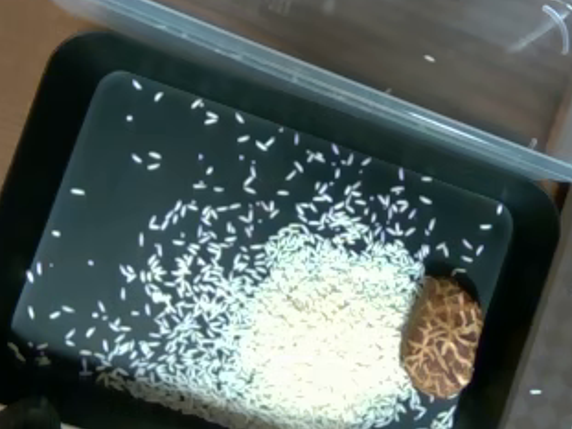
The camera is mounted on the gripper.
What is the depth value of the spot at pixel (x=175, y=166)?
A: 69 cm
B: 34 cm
B: 34 cm
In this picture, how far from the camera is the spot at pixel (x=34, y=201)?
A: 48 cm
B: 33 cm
B: 33 cm
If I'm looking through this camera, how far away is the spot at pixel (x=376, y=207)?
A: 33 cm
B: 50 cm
A: 33 cm
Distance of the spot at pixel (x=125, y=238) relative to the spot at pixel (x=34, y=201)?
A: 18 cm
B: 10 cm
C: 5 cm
C: 5 cm
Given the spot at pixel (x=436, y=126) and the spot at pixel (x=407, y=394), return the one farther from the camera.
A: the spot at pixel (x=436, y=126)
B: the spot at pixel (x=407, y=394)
B: the spot at pixel (x=407, y=394)
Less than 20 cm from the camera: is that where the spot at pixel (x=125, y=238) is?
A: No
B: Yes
A: No
